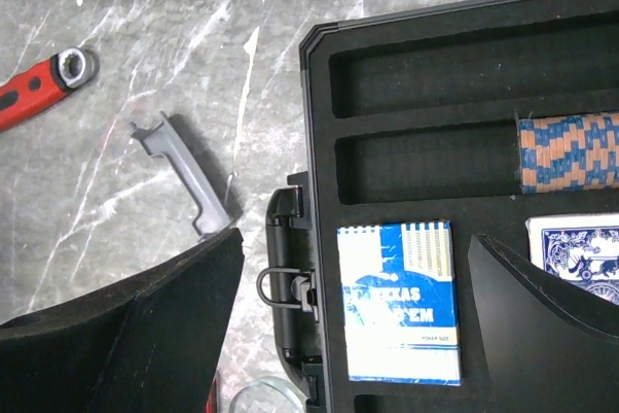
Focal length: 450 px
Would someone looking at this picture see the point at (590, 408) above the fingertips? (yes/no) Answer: no
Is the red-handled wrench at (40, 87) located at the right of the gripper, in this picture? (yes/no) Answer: no
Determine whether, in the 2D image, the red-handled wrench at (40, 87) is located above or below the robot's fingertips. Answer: above
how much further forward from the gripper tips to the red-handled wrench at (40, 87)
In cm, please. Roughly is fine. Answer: approx. 23 cm
